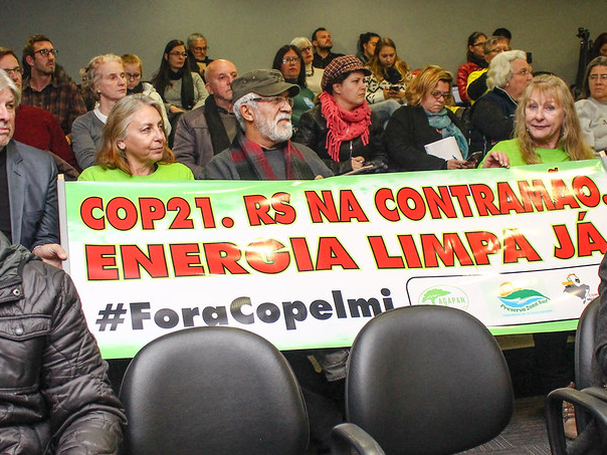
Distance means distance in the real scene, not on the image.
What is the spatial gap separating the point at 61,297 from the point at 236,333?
408 mm

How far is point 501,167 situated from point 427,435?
1.72 metres

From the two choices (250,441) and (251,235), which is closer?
(250,441)

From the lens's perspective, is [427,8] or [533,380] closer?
[533,380]

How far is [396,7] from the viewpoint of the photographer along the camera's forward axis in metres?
9.66

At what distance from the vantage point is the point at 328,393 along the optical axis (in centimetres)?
350

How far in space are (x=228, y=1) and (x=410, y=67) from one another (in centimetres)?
222

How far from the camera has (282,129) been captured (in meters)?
3.66

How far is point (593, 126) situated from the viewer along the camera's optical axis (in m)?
5.44

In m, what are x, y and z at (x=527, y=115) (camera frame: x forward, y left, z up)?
(3.79, -1.01, 0.51)

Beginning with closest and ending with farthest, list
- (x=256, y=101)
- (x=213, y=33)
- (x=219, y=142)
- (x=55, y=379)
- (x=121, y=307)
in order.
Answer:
(x=55, y=379), (x=121, y=307), (x=256, y=101), (x=219, y=142), (x=213, y=33)

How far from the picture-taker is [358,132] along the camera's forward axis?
4.75 meters

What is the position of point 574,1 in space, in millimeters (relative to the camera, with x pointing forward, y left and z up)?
(10141, -3275, 2735)

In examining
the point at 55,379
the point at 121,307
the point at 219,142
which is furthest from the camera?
the point at 219,142

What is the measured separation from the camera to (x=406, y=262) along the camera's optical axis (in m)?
3.19

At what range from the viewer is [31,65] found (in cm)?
583

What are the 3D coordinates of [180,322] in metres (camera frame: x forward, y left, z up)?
(2.95, 0.42, -0.33)

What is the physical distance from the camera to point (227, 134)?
465cm

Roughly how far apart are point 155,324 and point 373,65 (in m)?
5.45

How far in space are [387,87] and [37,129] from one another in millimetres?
3314

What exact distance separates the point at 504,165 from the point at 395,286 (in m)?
0.81

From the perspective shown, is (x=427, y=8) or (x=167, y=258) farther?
(x=427, y=8)

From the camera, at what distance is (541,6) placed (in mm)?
10055
